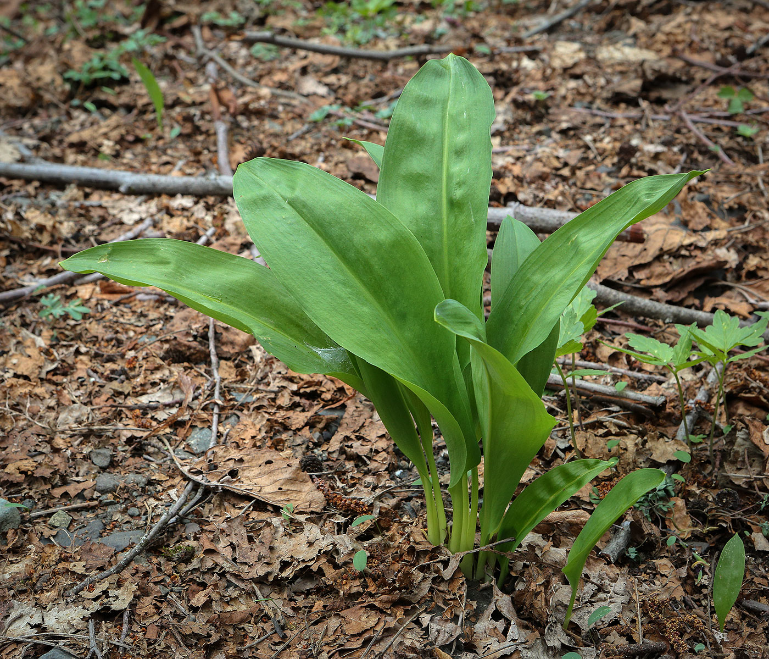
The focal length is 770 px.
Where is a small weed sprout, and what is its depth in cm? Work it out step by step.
Position in the image: (61, 308)
Edge pixels: (40, 303), (90, 311)
Apparent size = sqrt((90 - 40)^2 + (311 - 303)^2) = 51 px
Real size ≈ 4.2 cm
Depth = focal length * real size / apparent size = 770 * 4.2 / 51 = 63.4 cm
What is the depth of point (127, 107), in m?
0.956
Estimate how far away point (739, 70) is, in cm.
88.6
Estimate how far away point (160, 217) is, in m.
0.750
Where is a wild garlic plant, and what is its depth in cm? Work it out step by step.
Position in the image: (417, 304)
Edge pixels: (251, 161), (634, 498)
Apparent size = sqrt((634 - 251)^2 + (498 - 161)^2) = 510 px
Real size ≈ 25.4 cm
Depth = focal length * real size / apparent size = 770 * 25.4 / 510 = 38.3 cm
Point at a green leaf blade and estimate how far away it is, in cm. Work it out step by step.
Position in the image: (220, 295)
Edge pixels: (86, 249), (354, 372)
Apparent size = sqrt((354 - 86)^2 + (372 - 249)^2) = 295 px
Real size ≈ 14.9 cm
Depth = focal length * real size / apparent size = 770 * 14.9 / 295 = 38.9 cm
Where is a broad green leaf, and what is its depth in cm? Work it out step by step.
Position in the image: (360, 282)
Edge pixels: (258, 158), (480, 458)
Apparent size = sqrt((480 - 258)^2 + (458 - 158)^2) = 373 px
Real size ≈ 18.2 cm
Depth = focal length * real size / apparent size = 770 * 18.2 / 373 = 37.6 cm
